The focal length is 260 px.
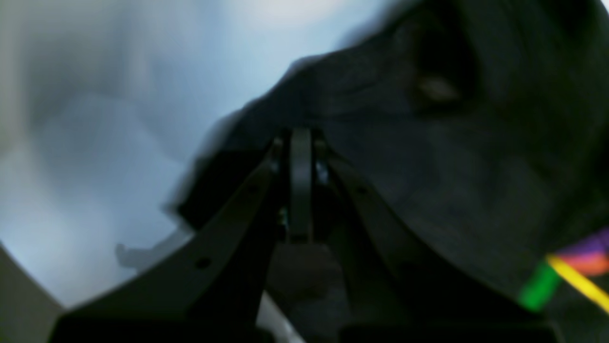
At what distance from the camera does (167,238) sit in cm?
16.5

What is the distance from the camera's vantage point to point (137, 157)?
16.3cm

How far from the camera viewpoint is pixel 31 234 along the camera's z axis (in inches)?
6.77

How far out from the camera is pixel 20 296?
0.175m

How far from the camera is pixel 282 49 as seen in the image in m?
0.153

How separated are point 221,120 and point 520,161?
6.89 inches

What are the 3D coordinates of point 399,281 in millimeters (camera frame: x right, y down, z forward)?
(19, 22, 53)

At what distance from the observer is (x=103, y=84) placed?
0.163 meters

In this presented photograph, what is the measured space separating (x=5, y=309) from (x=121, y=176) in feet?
0.429

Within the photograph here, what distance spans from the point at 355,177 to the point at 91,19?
19.5 cm

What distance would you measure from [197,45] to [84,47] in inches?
2.94

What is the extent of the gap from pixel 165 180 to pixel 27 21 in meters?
0.139

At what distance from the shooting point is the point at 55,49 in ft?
0.540

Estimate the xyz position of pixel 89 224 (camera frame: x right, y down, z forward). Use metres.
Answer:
(-0.140, 0.034, 0.168)

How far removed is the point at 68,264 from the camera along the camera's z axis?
0.171 m

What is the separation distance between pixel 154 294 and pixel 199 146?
12.3 cm

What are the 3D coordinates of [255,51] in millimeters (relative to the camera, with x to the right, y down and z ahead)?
(-29, -71, 155)

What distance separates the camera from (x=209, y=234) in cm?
6.6
